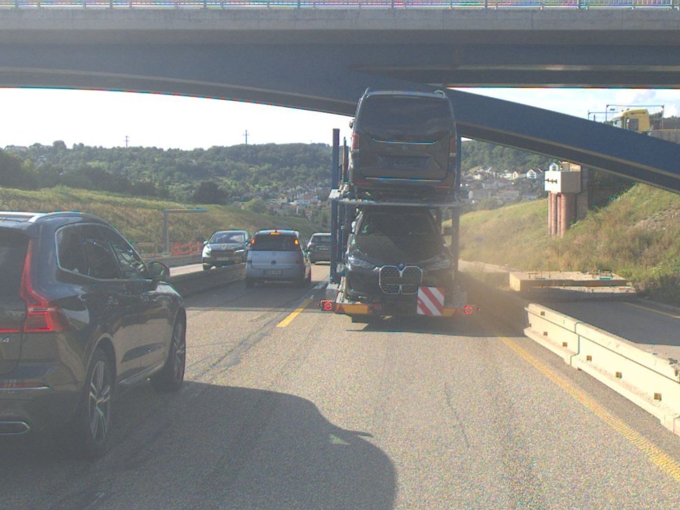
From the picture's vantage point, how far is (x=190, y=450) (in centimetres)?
702

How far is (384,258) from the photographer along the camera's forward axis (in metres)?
15.9

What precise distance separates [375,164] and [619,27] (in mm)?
12270

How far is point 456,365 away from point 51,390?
6.74m

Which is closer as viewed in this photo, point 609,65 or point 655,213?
point 609,65

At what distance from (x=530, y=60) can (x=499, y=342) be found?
15818 millimetres

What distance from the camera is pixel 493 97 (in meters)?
28.3

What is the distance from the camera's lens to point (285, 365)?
11.5m

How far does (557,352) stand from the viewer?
1289 cm

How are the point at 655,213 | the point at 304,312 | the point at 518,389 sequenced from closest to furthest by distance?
the point at 518,389
the point at 304,312
the point at 655,213

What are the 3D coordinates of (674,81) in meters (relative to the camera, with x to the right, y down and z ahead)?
(11.46, -5.65, 33.03)

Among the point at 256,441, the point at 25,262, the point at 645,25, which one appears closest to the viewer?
the point at 25,262

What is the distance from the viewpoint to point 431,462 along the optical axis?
6.70m

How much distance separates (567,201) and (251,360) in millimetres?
49641

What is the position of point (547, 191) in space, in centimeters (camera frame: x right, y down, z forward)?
(1371, -397, 6422)

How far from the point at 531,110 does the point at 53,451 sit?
24.1m

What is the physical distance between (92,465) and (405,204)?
10.6 meters

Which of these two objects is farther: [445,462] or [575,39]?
[575,39]

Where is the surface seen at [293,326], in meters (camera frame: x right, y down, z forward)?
(-0.78, 1.13, 16.41)

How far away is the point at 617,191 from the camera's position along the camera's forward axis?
58.3 m

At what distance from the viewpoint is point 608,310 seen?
781 inches

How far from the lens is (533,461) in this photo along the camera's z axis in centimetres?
668

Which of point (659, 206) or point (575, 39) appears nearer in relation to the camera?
point (575, 39)
